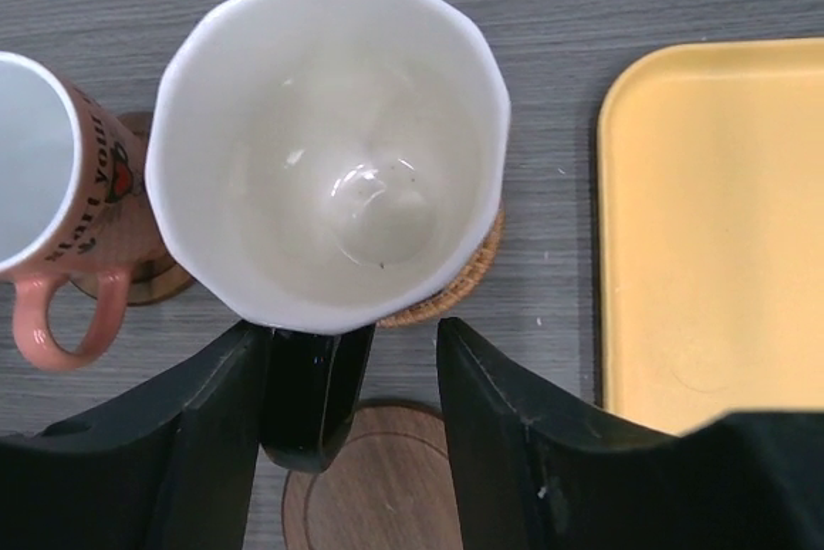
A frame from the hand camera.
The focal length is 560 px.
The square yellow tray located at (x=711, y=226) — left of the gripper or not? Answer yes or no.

no

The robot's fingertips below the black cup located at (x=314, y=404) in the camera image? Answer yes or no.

No.

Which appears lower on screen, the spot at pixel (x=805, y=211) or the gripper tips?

The gripper tips.

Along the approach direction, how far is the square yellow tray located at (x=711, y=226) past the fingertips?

6.8 centimeters forward.

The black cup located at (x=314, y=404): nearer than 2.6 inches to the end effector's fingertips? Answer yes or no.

yes

